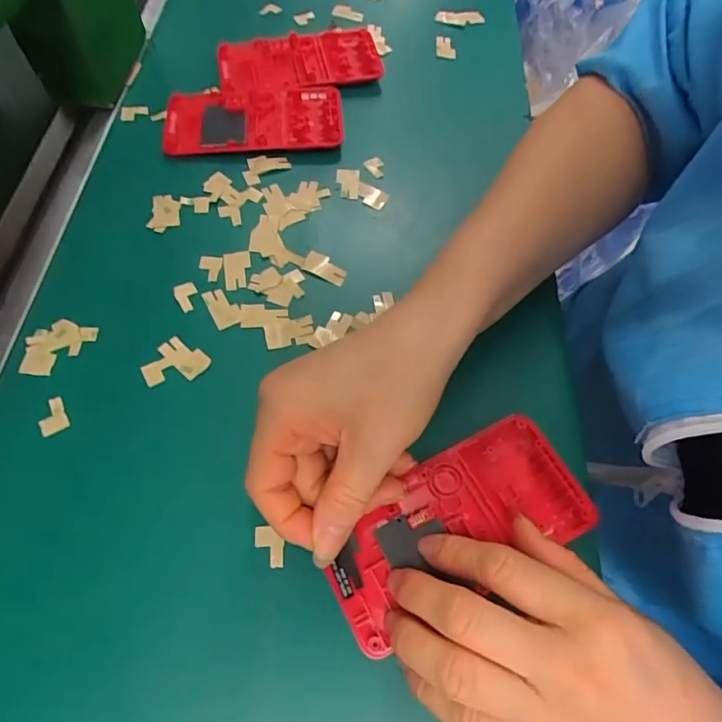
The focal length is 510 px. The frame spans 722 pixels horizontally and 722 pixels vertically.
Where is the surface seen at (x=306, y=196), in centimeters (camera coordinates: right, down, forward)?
(-3.6, -10.8, 33.8)

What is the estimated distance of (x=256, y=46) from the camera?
1.296 ft

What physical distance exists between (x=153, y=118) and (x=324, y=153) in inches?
5.13

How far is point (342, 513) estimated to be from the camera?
0.204 metres

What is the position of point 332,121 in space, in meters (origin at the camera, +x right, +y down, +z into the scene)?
(-0.019, -0.165, 0.351)

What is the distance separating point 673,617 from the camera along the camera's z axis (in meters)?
0.239

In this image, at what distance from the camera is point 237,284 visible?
302 mm

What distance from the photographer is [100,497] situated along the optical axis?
0.814 ft

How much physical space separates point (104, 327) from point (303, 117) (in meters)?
0.205

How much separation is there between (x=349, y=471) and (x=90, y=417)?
0.146 metres

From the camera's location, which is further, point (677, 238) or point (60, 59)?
point (60, 59)

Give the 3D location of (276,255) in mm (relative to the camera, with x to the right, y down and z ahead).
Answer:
(-51, -64, 312)

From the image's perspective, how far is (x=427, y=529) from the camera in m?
0.234

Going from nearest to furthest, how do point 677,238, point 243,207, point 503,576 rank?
point 503,576 < point 677,238 < point 243,207

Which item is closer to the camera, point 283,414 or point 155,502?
point 283,414

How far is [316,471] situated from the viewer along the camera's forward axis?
22.2 cm

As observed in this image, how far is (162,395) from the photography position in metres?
0.267

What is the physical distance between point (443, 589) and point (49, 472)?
0.192m

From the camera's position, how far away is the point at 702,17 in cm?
23.0

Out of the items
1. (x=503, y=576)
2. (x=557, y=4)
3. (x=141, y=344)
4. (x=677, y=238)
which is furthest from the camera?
(x=557, y=4)

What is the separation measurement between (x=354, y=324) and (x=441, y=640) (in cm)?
16.8

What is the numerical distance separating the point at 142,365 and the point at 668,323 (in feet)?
0.847
